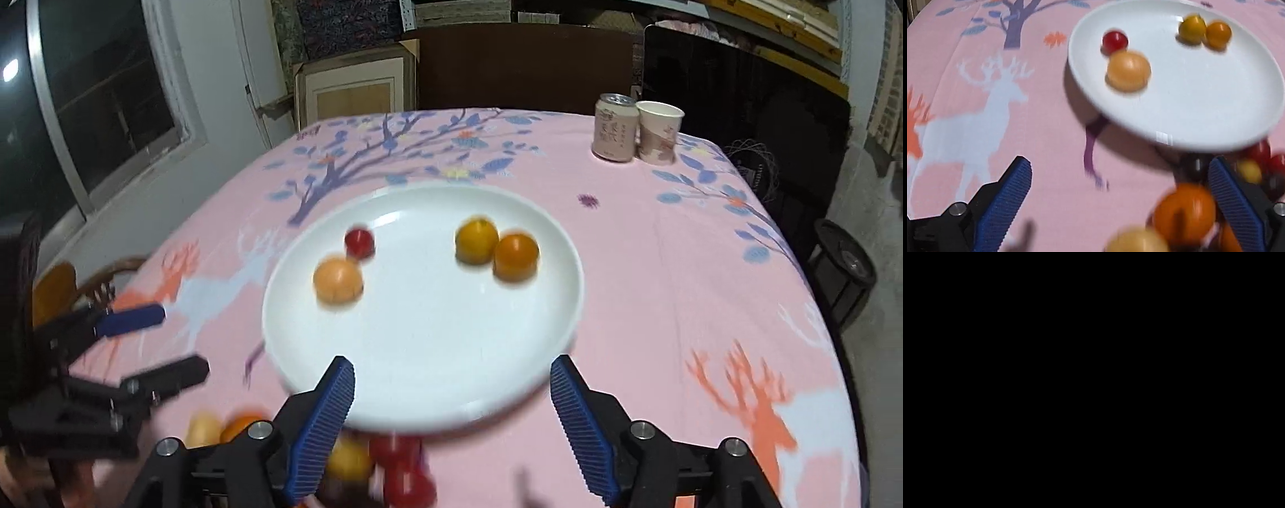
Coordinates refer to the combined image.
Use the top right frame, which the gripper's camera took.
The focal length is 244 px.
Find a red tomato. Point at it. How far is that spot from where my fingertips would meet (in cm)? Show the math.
Where the fingertips would meet: at (1118, 158), depth ≈ 13.1 cm
Red tomato: at (1114, 41), depth ≈ 27.0 cm
Ahead = object depth − fingertip depth = 27.0 − 13.1 = 13.9 cm
Right of the fingertips ≈ -0.5 cm
Down from the fingertips ≈ -9.5 cm
Straight-line distance = √(ahead² + right² + down²) = √(13.9² + (-0.5)² + (-9.5)²) = 16.8 cm
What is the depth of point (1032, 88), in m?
0.26
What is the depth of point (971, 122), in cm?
21.3
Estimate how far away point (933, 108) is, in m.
0.21
